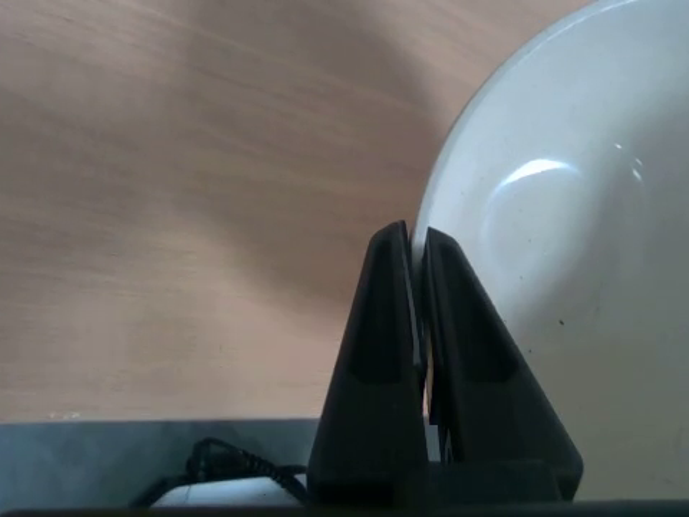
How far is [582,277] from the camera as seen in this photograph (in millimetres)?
178

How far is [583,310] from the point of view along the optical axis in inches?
6.98

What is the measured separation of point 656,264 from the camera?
0.567ft

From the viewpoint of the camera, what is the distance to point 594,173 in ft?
0.560

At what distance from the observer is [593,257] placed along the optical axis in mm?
178

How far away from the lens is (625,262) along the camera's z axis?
0.578 ft

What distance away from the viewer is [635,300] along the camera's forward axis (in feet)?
0.574

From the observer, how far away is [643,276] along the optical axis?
0.174 meters
